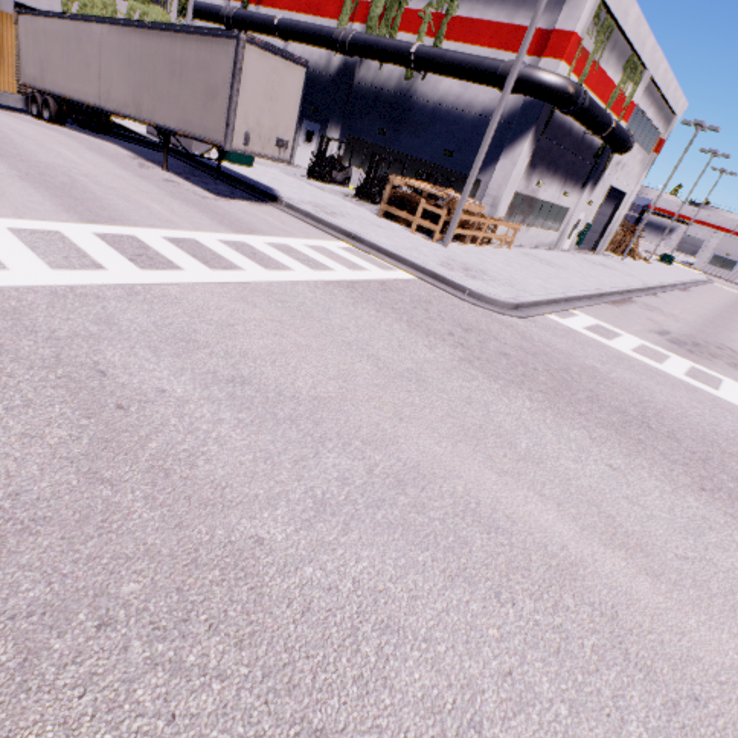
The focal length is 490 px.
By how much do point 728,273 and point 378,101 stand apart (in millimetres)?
68810

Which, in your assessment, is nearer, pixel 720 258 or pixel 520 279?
pixel 520 279

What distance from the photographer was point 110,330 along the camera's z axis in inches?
233

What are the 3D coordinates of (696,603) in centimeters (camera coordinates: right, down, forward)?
(319, 232, 493)

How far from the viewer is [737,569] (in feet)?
18.9

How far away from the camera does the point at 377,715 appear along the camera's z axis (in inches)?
111

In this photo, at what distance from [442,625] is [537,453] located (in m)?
3.64

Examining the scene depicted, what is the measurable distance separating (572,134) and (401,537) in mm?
28311

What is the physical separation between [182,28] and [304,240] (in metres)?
7.42

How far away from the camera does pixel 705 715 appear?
3.71 m

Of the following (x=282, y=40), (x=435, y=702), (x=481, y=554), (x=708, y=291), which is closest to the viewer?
(x=435, y=702)

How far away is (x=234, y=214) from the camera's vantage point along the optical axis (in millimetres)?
14070

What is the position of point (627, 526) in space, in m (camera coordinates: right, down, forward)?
(2.96, 1.85, 5.80)

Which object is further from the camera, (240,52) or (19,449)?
(240,52)

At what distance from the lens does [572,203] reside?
106 feet

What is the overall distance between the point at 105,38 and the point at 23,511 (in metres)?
19.9

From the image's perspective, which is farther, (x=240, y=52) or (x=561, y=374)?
(x=240, y=52)

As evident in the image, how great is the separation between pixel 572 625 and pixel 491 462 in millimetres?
2253

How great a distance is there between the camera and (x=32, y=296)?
6011 millimetres

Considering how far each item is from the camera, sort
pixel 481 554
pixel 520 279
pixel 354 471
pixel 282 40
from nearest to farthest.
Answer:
1. pixel 481 554
2. pixel 354 471
3. pixel 520 279
4. pixel 282 40

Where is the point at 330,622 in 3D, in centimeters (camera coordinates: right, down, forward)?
(-28, 179, 328)

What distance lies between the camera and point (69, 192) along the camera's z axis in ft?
35.2

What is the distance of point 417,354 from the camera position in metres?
8.64
